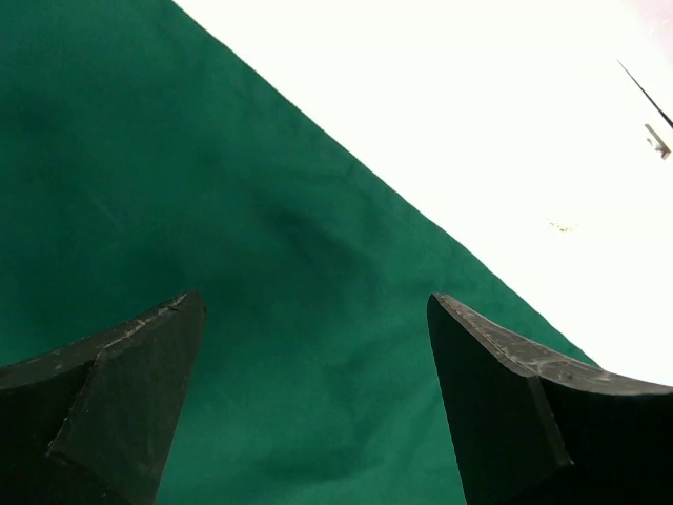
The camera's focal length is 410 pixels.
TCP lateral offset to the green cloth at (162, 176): 6 centimeters to the left
